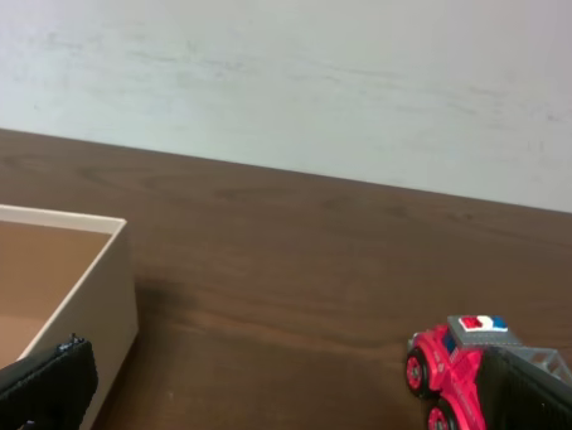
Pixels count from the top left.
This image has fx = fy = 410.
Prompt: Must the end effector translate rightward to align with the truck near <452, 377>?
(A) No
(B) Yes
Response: B

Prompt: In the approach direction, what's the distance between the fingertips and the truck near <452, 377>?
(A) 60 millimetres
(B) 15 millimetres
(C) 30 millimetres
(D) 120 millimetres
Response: D

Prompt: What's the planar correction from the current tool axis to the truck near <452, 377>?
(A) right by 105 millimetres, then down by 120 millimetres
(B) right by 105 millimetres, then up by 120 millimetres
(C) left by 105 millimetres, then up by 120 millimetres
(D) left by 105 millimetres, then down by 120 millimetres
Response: A

